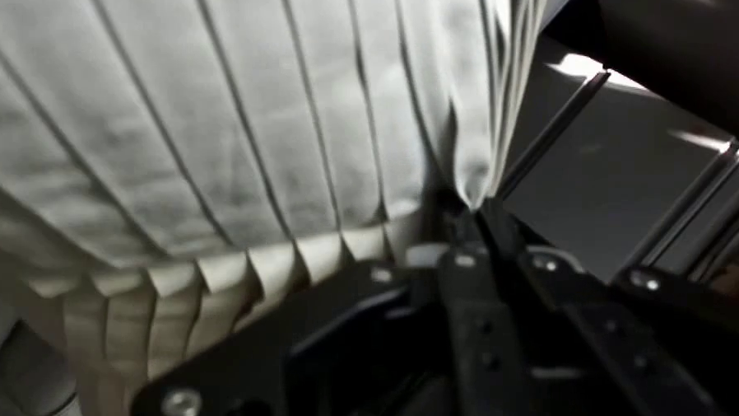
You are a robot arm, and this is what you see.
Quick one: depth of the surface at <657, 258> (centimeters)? about 122.7 centimeters
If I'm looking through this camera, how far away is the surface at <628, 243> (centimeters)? about 122.4 centimeters
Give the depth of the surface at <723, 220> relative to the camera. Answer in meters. about 1.203 meters
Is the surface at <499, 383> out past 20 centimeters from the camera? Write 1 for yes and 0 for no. 0
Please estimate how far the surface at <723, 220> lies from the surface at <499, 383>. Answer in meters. about 1.304 meters
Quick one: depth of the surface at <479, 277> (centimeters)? about 12.4 centimeters
